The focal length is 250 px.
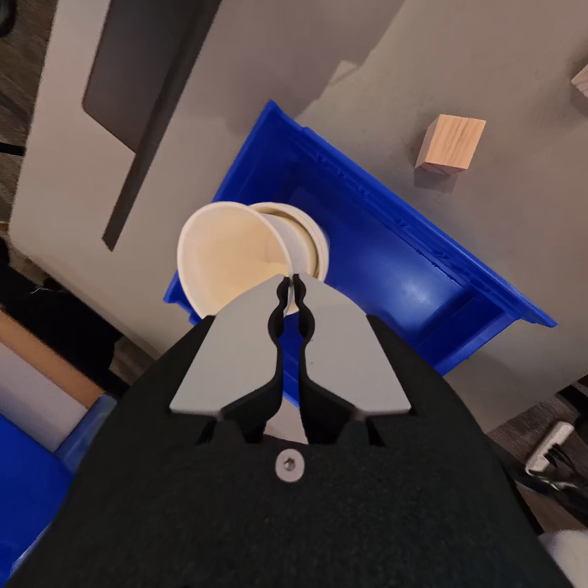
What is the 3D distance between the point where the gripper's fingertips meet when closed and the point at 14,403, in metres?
0.530

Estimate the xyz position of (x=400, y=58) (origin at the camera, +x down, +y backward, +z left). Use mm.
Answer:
(-231, -242, -104)

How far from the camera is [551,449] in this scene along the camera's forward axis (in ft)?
3.414

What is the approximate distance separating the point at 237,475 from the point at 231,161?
0.332 metres

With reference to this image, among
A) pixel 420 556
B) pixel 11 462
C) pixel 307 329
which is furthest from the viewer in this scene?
pixel 11 462

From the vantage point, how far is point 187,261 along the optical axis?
163 mm

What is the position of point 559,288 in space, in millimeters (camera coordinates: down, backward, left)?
(-6, -268, -289)

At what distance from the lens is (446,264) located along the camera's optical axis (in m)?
0.240

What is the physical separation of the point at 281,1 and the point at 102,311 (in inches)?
19.06

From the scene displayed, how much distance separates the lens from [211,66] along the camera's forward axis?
279 millimetres

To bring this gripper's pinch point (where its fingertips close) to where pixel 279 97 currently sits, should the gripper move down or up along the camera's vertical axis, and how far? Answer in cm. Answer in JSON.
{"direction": "up", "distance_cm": 20.8}

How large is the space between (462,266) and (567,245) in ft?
0.482

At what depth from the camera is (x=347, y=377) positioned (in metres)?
0.071

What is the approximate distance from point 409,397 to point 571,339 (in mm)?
355

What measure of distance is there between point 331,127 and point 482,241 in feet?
0.682

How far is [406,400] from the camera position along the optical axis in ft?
0.214

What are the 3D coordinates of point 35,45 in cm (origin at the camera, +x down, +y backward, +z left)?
(-106.2, -105.3, 110.4)

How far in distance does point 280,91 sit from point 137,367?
1626 millimetres

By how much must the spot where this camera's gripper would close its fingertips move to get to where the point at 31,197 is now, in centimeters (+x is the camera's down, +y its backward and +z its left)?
(-14.1, -24.1, 40.7)

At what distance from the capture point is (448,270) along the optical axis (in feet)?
0.862

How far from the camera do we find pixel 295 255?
0.150 metres

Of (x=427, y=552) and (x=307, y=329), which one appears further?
(x=307, y=329)

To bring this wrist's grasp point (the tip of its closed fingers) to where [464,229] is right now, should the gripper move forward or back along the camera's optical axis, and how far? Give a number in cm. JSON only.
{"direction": "forward", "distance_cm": 12.8}

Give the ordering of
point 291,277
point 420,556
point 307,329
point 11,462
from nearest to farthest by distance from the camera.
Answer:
point 420,556
point 307,329
point 291,277
point 11,462

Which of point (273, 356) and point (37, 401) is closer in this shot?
point (273, 356)

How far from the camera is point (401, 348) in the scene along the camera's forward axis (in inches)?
3.17
